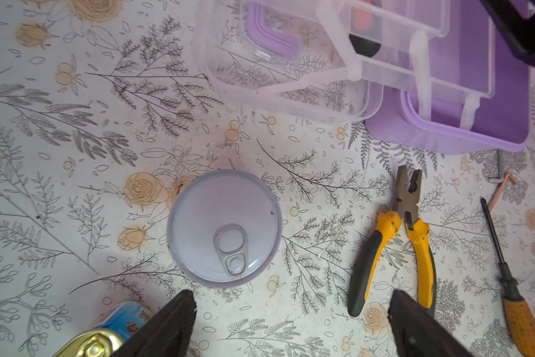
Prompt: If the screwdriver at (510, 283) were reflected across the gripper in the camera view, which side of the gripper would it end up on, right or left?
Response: Left.

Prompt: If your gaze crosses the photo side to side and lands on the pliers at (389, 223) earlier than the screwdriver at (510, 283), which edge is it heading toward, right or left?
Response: Right.

